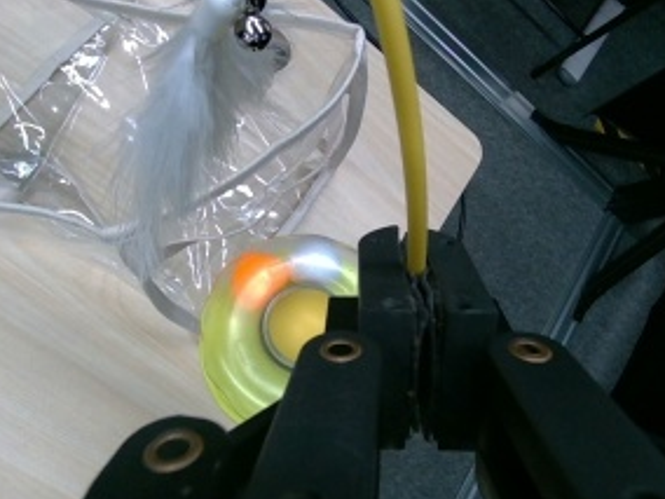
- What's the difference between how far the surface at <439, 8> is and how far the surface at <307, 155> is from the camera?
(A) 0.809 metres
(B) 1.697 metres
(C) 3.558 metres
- A
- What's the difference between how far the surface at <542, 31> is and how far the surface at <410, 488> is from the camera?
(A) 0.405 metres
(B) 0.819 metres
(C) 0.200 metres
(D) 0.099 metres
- C
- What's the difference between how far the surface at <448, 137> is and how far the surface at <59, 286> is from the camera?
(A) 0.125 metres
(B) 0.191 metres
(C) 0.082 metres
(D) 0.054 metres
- A
